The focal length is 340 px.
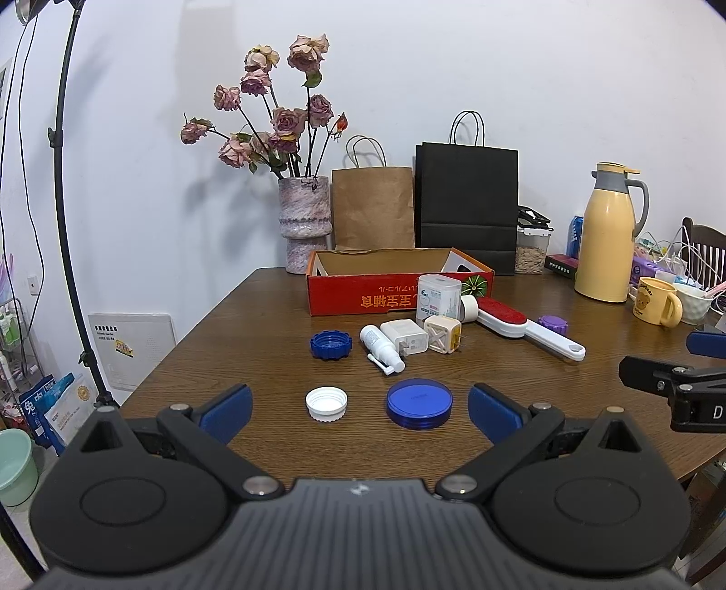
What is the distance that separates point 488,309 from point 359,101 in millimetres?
644

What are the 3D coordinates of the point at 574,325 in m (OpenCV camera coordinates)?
(0.378, 0.040, 0.515)

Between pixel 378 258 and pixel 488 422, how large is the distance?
67.7cm

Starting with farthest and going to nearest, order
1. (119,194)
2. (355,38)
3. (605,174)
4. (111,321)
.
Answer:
(111,321) → (119,194) → (355,38) → (605,174)

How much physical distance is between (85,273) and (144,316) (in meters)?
0.328

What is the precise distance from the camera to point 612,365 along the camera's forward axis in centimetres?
37.9

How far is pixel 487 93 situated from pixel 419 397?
2.823ft

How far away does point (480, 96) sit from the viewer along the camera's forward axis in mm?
771

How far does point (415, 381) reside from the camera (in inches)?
13.92

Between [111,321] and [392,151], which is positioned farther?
[111,321]

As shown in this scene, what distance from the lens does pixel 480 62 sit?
734 mm

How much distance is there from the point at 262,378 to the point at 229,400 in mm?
286

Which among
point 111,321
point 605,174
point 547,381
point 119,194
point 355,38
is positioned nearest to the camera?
point 547,381

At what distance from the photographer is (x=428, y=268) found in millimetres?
794

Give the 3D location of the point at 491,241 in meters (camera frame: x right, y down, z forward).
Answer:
(0.325, -0.153, 0.796)

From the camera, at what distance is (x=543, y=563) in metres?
0.035

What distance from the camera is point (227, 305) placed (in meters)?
0.631

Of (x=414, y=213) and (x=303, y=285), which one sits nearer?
(x=303, y=285)

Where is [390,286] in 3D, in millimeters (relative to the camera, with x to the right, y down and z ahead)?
(49, -27, 562)

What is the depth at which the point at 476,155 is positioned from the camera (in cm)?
73.8

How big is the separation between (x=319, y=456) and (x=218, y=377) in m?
0.186

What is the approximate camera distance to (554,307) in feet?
1.977

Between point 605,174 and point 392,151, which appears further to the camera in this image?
point 392,151
